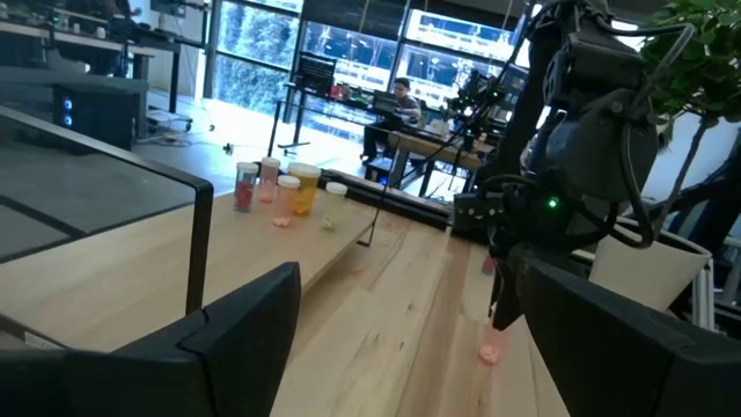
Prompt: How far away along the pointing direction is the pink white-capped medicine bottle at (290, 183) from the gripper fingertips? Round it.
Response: 36 cm.

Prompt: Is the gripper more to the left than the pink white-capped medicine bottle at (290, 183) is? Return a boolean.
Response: false

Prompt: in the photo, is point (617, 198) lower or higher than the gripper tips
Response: Higher.

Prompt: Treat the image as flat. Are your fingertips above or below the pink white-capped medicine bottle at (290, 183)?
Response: Below.

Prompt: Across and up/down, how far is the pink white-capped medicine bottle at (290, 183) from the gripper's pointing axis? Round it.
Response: Left by 12 cm, then down by 7 cm.

